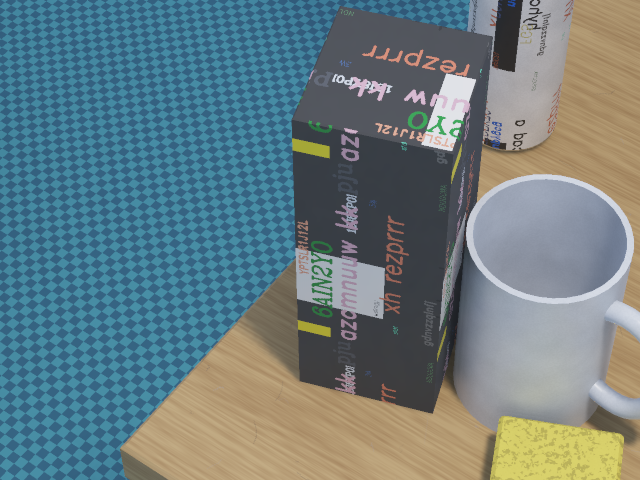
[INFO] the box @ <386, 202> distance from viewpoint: 707mm
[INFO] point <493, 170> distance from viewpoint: 918mm
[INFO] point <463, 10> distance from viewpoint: 2021mm
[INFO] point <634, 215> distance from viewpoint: 897mm
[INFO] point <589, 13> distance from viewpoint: 995mm
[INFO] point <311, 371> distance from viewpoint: 821mm
